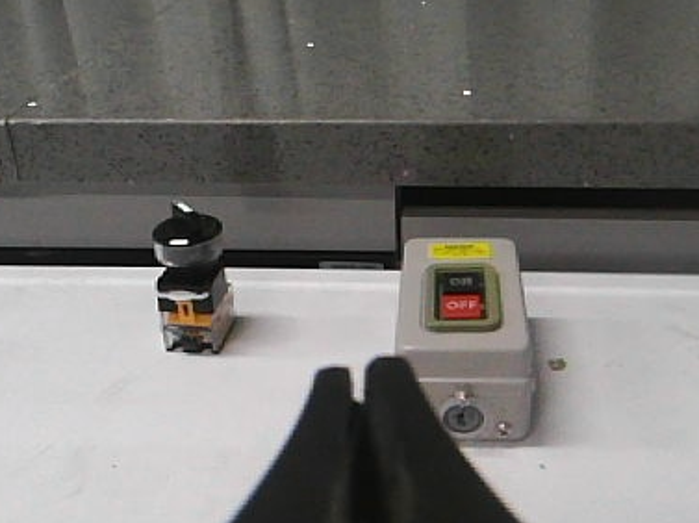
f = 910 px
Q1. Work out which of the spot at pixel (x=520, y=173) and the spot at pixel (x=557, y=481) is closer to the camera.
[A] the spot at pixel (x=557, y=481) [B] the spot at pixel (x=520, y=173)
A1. A

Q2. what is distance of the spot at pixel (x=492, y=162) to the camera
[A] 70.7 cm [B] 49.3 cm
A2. B

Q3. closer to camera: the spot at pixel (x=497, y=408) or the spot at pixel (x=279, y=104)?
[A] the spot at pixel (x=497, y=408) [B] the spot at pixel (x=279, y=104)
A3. A

